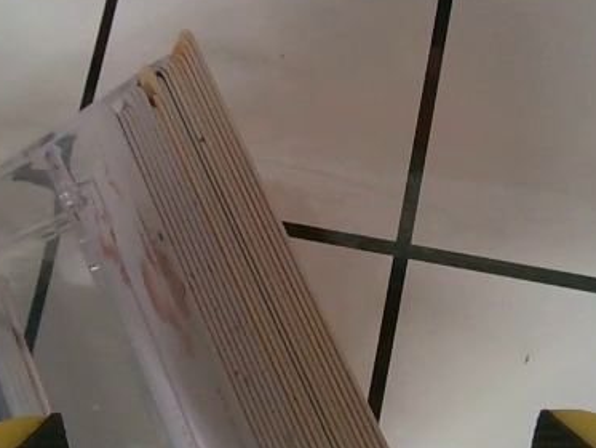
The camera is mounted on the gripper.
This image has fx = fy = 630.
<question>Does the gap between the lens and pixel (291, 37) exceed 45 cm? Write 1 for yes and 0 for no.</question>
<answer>0</answer>
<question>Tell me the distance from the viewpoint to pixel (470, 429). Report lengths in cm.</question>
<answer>roughly 16.3 cm</answer>
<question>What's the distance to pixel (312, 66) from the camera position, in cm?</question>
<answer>roughly 18.1 cm</answer>
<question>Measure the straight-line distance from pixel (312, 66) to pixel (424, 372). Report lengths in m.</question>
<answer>roughly 0.090 m</answer>
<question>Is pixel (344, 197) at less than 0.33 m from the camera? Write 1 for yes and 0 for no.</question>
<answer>1</answer>
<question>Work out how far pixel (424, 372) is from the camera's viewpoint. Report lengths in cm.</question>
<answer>roughly 16.6 cm</answer>
